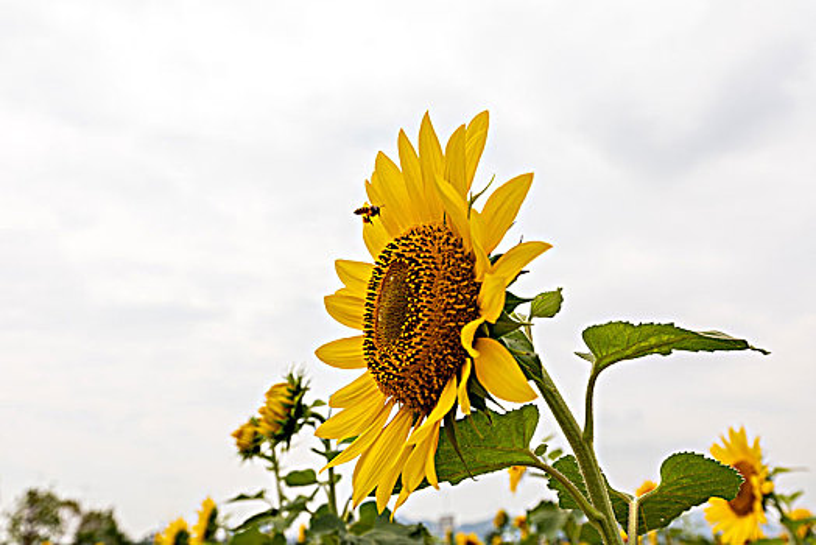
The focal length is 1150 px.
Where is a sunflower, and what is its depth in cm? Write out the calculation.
Position in the image: (422, 309)
Edges: (379, 508), (463, 125)
Size in pixels = √((463 − 379)² + (508 − 125)²) = 392 px
True size ≈ 20.2 cm
Depth = focal length × true size / size in pixels = 1150 × 20.2 / 392 = 59.3 cm
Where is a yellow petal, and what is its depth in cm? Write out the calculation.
Position in the image: (380, 455)
Edges: (352, 500), (408, 411)
Size in pixels = √((408 − 352)² + (500 − 411)²) = 105 px
True size ≈ 5.5 cm
Depth = focal length × true size / size in pixels = 1150 × 5.5 / 105 = 60.2 cm
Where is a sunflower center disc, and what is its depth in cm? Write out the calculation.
Position in the image: (419, 315)
Edges: (405, 405), (432, 226)
Size in pixels = √((432 − 405)² + (405 − 226)²) = 181 px
True size ≈ 9.3 cm
Depth = focal length × true size / size in pixels = 1150 × 9.3 / 181 = 59.1 cm
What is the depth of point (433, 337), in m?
0.580
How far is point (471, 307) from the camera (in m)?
0.568
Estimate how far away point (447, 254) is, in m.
0.590
